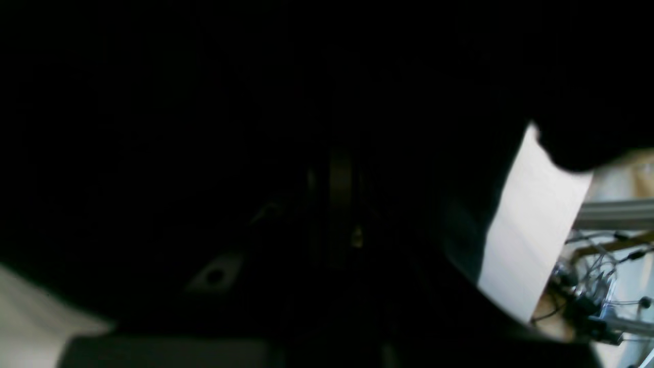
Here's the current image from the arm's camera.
| closer one (the point at (345, 179), the point at (557, 288)) | The point at (345, 179) |
| the point at (521, 278) depth from viewpoint | 0.159 m |
| the point at (66, 301) distance from lens | 0.090 m |
| the point at (43, 339) range from camera | 0.088 m |
| distance from camera to the point at (278, 206) | 0.087 m |
| the point at (66, 301) / the point at (557, 288) distance | 1.472 m |
| the point at (31, 317) camera depth | 0.087 m |
